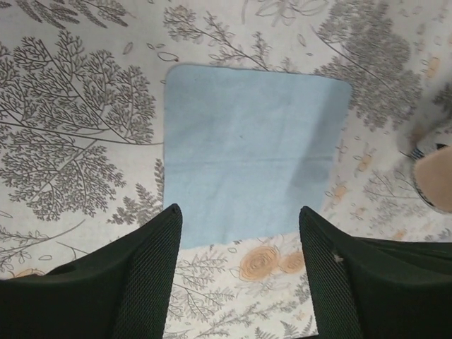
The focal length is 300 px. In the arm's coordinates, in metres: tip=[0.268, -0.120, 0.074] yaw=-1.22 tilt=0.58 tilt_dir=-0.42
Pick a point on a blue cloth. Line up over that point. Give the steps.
Blue cloth: pixel (248, 151)
Spot straight below the gripper: (200, 159)
Offset right in the image ≈ 0.036 m
Offset up in the image ≈ 0.000 m
Image right, in the arm's axes = (cos(yaw), sin(yaw)) = (cos(-1.22), sin(-1.22)) = (0.344, -0.939)
Image up, in the arm's axes = (-sin(yaw), cos(yaw)) = (0.939, 0.344)
Move = offset right * image right + offset up * image up = 0.036 * (0.344, -0.939) + 0.000 * (0.939, 0.344) = (0.012, -0.034) m
Goal = tip + move = (0.268, -0.120) + (0.012, -0.034) = (0.280, -0.154) m
Distance to move = sqrt(0.012^2 + (-0.034)^2) = 0.036 m
Lined up to begin with (within 0.02 m)? 0.036 >= 0.02, so no
